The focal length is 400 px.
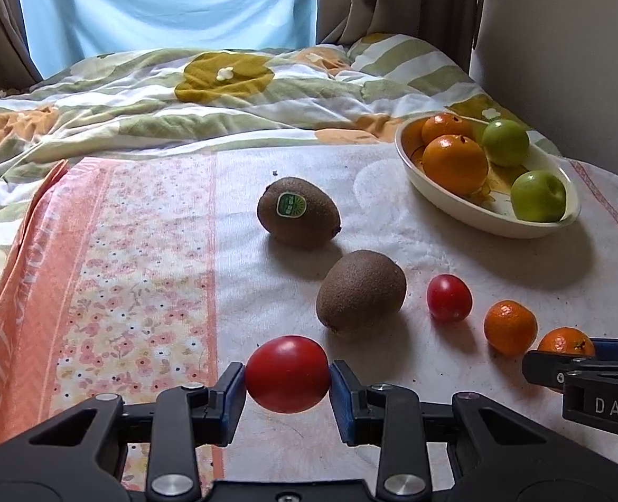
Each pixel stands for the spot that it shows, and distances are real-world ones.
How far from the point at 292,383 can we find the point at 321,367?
0.040 feet

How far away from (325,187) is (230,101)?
622mm

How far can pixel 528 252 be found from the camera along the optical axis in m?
0.312

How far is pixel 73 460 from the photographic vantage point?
0.058m

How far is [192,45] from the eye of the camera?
134.4 cm

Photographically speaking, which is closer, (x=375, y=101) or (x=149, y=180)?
(x=149, y=180)

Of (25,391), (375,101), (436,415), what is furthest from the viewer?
(375,101)

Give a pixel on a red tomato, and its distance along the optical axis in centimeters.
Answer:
(288, 375), 13.5 centimeters

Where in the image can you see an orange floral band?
[125,285]

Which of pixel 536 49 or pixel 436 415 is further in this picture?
pixel 536 49

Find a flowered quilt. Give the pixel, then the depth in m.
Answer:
(162, 90), 0.921 m

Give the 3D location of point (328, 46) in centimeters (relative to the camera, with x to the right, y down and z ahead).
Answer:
(7.3, -71.0, 123.6)

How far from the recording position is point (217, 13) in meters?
1.291

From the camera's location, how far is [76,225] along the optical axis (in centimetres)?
30.7

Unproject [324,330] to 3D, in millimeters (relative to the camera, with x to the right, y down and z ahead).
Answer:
(10, 50, 245)

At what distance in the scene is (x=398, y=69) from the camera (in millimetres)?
1083

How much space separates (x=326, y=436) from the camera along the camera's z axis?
194 millimetres

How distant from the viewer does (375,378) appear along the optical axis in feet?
0.725

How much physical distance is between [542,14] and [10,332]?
1.432 metres

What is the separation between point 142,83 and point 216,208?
2.740 ft
